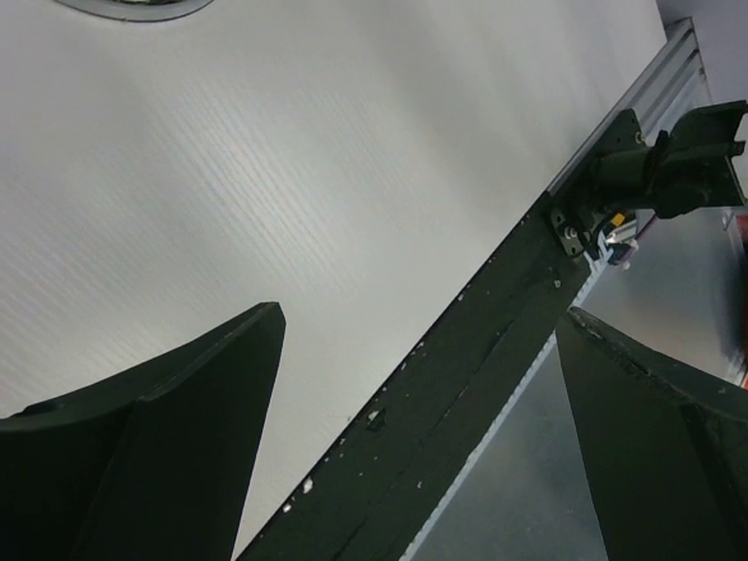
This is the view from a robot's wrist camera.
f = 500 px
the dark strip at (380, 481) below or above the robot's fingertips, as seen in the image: below
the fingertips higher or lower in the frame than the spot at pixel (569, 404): higher
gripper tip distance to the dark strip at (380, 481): 27.2cm
